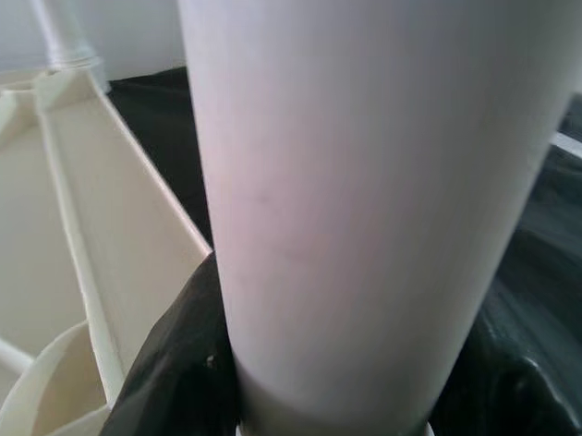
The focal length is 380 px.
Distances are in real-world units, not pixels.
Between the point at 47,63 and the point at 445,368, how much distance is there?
491mm

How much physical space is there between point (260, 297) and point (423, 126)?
0.101ft

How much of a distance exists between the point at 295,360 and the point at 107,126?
26.6 centimetres

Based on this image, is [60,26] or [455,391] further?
[60,26]

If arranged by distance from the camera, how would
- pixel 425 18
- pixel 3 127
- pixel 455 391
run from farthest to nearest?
pixel 3 127 > pixel 455 391 > pixel 425 18

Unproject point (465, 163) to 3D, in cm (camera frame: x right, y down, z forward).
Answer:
(2.1, -0.7, 4.4)

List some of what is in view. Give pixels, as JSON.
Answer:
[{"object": "leg", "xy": [366, 182]}]

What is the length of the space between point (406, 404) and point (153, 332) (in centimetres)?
4.1

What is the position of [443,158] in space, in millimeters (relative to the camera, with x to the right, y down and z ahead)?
(18, -7, 43)

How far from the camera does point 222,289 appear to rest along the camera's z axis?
5.9cm

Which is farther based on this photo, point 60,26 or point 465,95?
point 60,26

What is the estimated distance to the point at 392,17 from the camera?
0.037m

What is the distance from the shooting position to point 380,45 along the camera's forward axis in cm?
3.8

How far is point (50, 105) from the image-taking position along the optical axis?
1.007 feet

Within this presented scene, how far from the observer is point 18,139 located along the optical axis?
0.269 metres

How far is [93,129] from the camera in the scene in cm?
26.4

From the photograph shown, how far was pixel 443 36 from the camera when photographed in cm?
3.7

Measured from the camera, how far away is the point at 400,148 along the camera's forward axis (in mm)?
43
